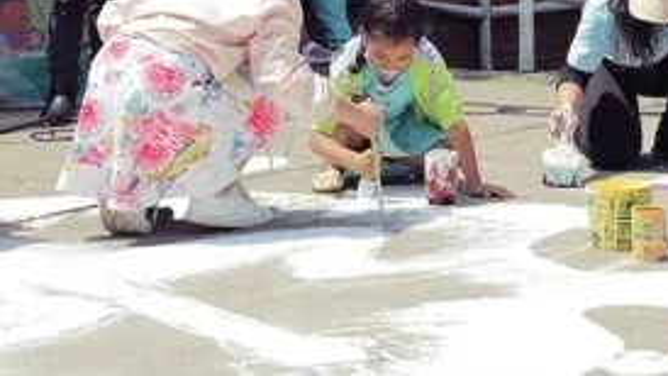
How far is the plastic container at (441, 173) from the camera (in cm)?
1011.4
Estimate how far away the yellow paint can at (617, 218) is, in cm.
890.3
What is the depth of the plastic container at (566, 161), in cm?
1083.4
